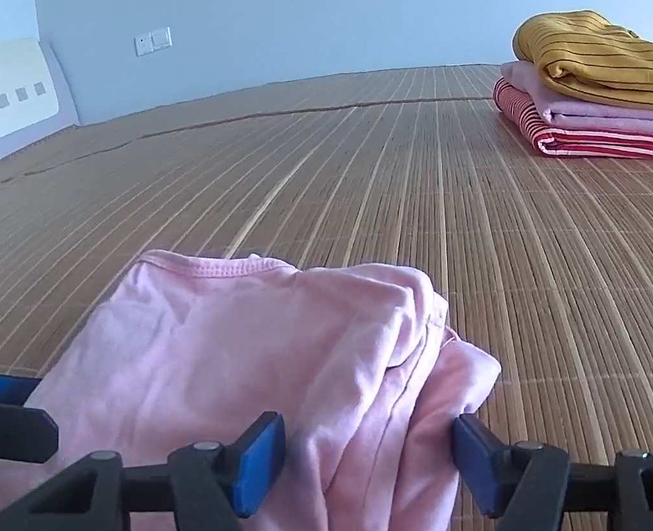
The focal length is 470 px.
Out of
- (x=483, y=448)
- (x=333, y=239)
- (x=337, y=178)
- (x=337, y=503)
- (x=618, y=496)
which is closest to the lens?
(x=618, y=496)

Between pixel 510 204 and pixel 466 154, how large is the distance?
139mm

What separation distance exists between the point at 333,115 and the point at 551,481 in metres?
0.76

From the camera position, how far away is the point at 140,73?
1.83 meters

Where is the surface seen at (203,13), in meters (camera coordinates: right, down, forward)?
(-0.507, -1.009, 1.676)

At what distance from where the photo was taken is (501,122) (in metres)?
0.57

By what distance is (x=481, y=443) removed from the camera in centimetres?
9.4

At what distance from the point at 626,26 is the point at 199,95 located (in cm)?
172.3

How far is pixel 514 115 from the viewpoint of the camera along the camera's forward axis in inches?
19.55

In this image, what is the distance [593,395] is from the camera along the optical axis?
156 mm

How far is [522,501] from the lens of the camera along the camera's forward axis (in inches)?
2.47

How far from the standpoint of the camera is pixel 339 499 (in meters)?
0.11

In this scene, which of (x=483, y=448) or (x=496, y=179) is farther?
(x=496, y=179)

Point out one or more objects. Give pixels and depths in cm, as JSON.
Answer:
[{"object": "partly folded pink garment", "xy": [257, 356], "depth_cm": 16.3}, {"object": "bamboo mat", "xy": [565, 253], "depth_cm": 24.8}]

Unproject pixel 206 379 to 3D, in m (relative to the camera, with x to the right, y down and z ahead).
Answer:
(-0.042, 0.038, 0.156)

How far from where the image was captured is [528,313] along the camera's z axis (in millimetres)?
207

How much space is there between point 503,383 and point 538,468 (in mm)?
104

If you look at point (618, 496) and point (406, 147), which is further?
point (406, 147)
